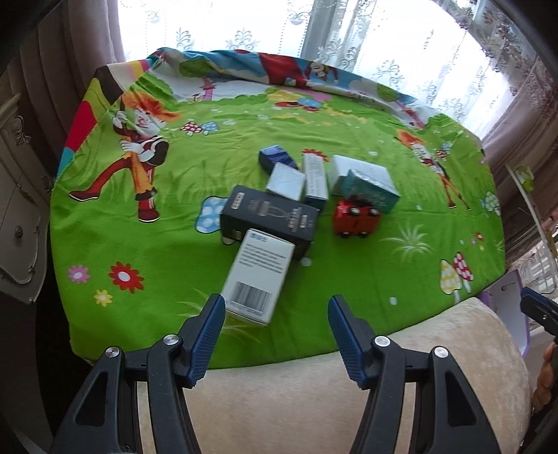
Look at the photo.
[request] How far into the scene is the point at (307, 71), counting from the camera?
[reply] 17.3 in.
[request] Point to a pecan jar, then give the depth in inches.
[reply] I can't find the pecan jar in this picture.
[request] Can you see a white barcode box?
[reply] Yes.
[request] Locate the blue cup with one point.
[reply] I'd need a view that shows the blue cup, and this one doesn't.
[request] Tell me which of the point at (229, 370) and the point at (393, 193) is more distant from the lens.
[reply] The point at (393, 193).
